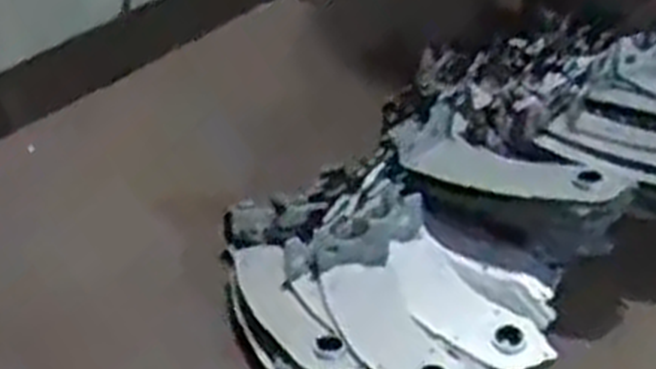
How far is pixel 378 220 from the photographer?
99.0 centimetres

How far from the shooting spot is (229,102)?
4.368ft

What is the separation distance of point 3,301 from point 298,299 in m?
0.228

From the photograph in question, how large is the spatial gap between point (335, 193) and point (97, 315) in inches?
10.25

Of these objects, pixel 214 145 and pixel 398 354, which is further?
pixel 214 145

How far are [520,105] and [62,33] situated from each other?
86.5 centimetres

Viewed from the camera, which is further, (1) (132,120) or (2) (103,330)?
(1) (132,120)

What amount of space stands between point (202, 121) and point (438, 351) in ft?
1.710

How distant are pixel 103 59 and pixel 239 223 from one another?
818mm

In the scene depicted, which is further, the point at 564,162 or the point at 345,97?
the point at 345,97

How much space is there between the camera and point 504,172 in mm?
1010

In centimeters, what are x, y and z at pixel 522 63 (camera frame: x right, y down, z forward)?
(18.4, -11.6, 115.9)

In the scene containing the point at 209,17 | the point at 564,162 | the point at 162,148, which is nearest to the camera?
the point at 564,162

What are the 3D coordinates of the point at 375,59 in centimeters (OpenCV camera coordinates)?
(5.2, -13.7, 131.2)

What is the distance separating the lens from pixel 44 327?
2.948 feet

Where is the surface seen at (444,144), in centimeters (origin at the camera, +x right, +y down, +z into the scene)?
(10.0, -3.5, 105.0)

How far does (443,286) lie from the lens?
0.963m

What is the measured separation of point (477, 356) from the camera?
0.897 m

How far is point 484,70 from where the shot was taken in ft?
3.883

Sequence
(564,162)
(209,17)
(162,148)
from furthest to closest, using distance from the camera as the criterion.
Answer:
(209,17) > (162,148) > (564,162)

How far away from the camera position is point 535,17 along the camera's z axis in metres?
1.281

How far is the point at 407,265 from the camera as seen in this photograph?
97.7 cm

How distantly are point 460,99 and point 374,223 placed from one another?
18.4 centimetres
